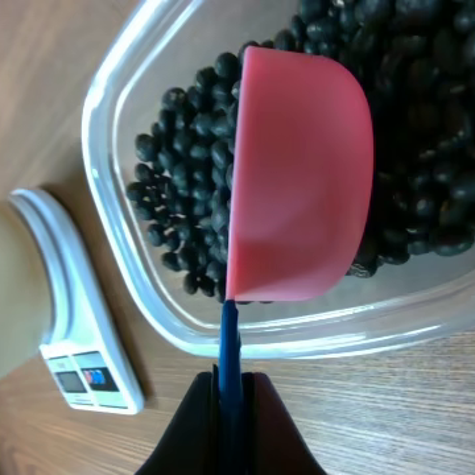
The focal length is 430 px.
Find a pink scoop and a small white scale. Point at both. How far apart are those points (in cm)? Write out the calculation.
Pink scoop: pixel (305, 132), depth ≈ 10.2 cm
Small white scale: pixel (82, 350), depth ≈ 37.5 cm
Difference across the image ≈ 19.5 cm
Depth difference = 37.5 − 10.2 = 27.3 cm
Distance = √(difference across the image² + depth difference²) = √(19.5² + 27.3²) = 33.5 cm
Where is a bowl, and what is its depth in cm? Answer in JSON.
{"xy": [430, 297], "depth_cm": 9.6}
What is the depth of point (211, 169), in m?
0.160
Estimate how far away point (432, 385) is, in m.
0.179
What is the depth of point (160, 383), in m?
0.338
